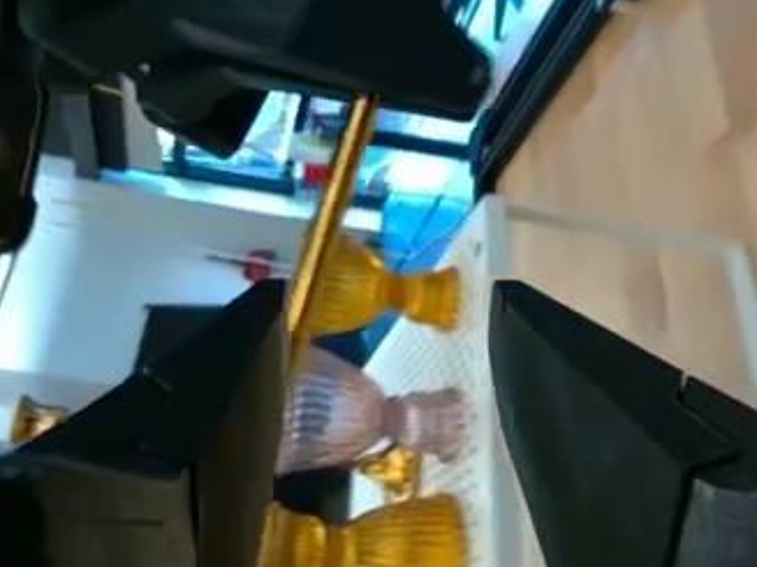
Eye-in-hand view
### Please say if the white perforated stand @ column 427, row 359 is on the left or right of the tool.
Right

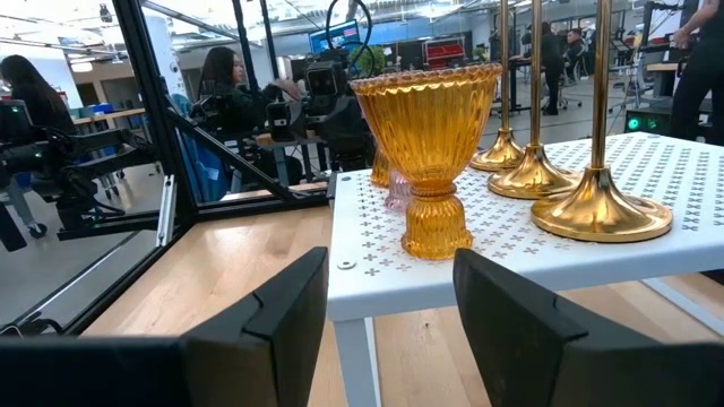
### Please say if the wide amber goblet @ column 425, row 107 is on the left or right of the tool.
Right

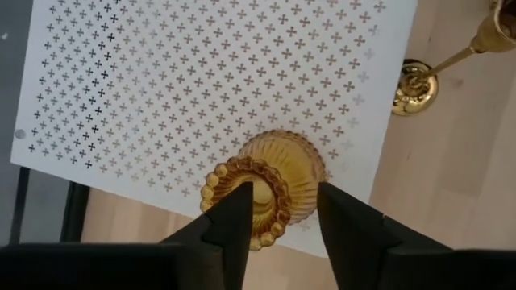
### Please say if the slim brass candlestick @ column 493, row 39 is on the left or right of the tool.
Right

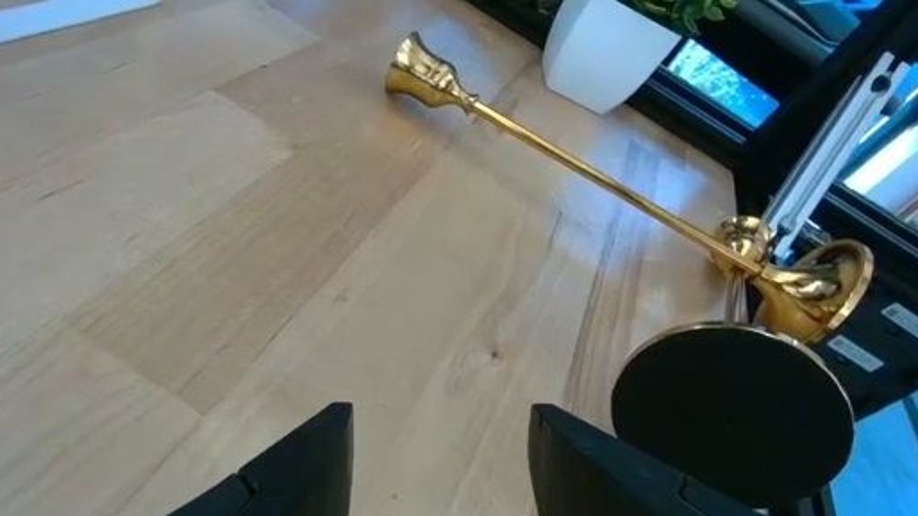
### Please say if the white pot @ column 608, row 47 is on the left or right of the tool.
Right

